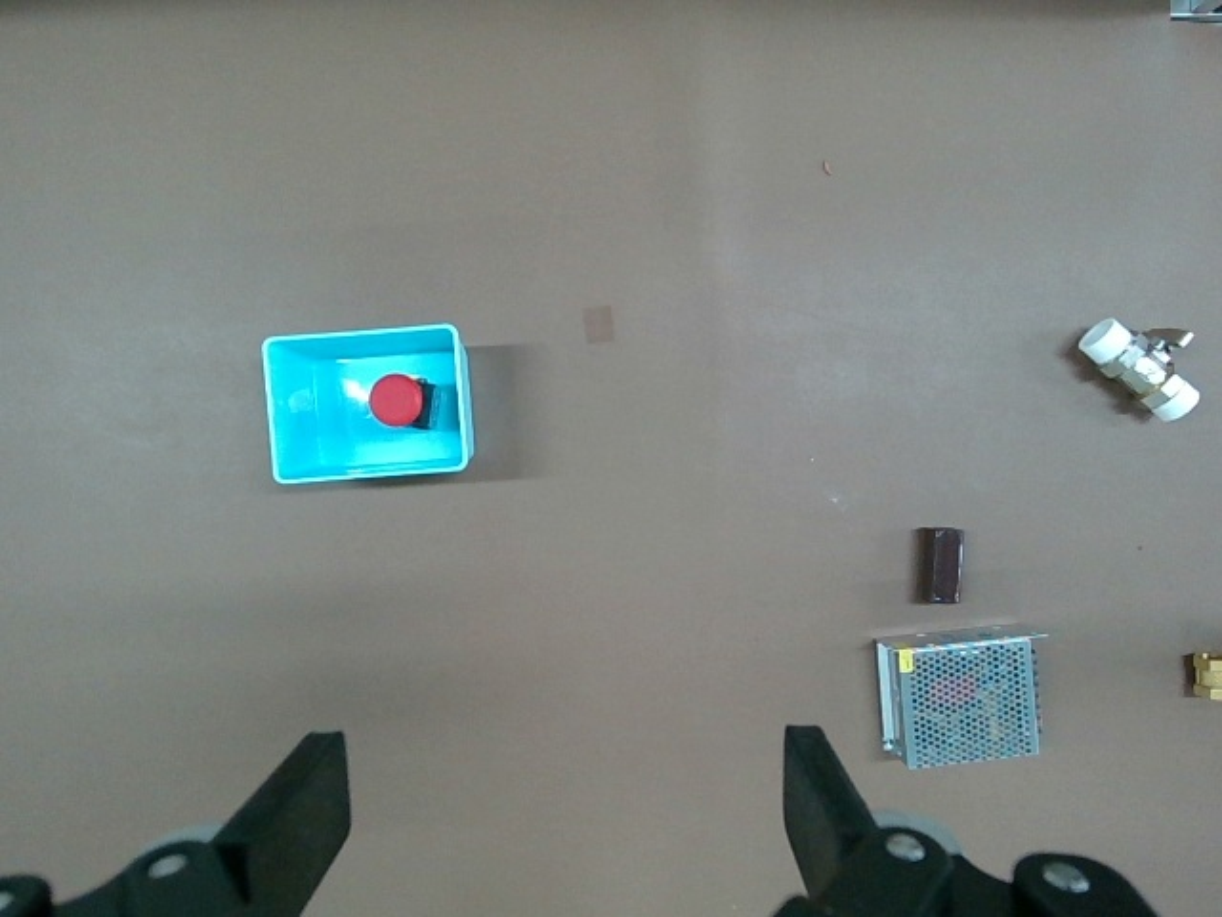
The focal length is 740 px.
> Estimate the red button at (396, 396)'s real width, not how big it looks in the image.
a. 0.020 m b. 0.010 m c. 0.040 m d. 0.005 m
c
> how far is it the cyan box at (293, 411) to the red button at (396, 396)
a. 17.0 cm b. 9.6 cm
b
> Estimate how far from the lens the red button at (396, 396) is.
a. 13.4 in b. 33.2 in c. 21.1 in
c
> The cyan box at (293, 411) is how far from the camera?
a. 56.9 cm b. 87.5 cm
a
